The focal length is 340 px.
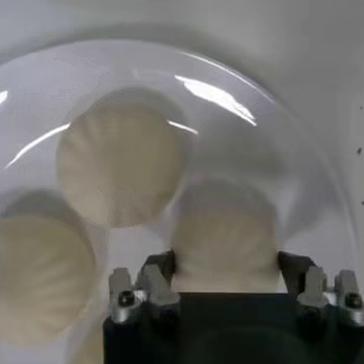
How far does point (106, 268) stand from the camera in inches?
9.72

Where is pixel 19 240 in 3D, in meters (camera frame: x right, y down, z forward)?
(-0.098, 0.035, 0.216)

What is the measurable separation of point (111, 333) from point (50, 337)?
0.298ft

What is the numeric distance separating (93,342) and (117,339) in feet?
0.396

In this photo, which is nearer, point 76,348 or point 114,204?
point 114,204

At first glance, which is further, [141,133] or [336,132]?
[336,132]

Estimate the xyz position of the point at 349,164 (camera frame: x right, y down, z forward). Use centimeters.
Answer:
(12.8, -1.3, 25.1)

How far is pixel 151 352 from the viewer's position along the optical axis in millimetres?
129

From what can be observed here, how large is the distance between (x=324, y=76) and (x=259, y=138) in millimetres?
76

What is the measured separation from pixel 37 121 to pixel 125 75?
67 millimetres

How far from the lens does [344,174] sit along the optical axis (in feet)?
0.823

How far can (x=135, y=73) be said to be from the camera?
22.7 centimetres

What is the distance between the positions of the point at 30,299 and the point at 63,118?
0.115 m

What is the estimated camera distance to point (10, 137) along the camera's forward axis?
23.6 cm

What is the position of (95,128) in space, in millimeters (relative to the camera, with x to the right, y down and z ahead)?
(-52, -33, 213)

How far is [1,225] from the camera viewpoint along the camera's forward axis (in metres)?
0.221

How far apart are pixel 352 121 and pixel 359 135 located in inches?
0.45

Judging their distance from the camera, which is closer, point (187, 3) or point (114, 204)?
point (114, 204)

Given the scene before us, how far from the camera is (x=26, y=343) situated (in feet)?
0.682

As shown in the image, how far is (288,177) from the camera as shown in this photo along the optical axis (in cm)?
23.3

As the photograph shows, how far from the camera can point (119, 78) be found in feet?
0.749
